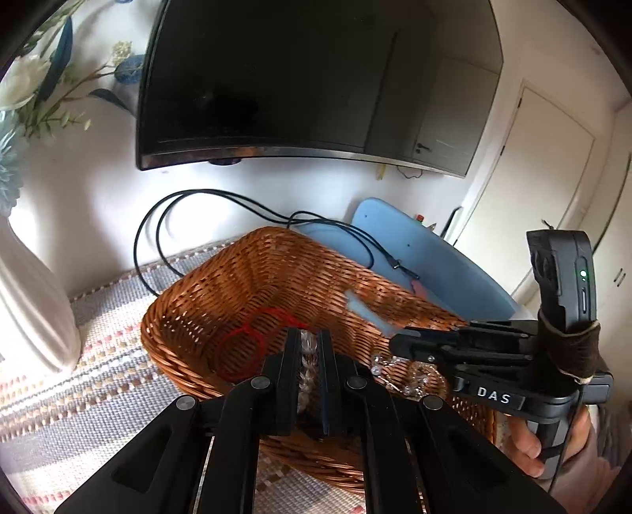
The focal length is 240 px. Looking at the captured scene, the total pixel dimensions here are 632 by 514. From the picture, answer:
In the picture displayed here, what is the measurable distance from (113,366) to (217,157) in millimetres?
200

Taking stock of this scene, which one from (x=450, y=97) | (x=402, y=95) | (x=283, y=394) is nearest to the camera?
(x=283, y=394)

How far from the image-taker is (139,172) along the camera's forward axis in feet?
0.611

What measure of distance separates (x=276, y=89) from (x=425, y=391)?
0.286 meters

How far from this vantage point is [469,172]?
1.391 meters

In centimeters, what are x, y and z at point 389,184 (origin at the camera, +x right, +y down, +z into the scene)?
(20.2, -22.0, 57.8)

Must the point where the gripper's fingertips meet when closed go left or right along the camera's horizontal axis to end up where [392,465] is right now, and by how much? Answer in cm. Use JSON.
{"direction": "right", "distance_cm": 2.0}

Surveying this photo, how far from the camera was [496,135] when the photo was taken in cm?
136.9

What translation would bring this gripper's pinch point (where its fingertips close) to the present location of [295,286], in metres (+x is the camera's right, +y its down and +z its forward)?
(-0.017, -0.016, 0.143)

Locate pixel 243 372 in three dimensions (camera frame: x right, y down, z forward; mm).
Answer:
(-57, 85, 187)

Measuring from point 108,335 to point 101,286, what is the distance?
0.071 meters

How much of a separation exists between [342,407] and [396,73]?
0.299m

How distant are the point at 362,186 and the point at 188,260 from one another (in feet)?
1.263

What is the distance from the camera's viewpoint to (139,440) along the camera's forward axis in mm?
43

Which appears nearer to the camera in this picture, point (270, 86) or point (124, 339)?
point (270, 86)

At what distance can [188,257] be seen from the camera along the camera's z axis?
0.281 m

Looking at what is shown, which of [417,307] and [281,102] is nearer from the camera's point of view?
[281,102]

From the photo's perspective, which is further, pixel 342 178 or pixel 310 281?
pixel 342 178

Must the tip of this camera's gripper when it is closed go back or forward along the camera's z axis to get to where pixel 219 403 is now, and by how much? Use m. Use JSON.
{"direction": "back", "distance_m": 0.062}

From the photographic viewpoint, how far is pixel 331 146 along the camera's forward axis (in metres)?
0.208

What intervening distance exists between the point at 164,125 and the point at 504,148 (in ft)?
7.864

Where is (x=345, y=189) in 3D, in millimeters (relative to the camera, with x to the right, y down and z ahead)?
(68, -159, 461)

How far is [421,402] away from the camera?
66mm

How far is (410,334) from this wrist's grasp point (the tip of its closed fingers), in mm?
89

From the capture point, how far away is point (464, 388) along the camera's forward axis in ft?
0.343

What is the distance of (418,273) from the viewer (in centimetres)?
39.1

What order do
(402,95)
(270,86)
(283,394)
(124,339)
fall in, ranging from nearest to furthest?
(283,394)
(270,86)
(124,339)
(402,95)
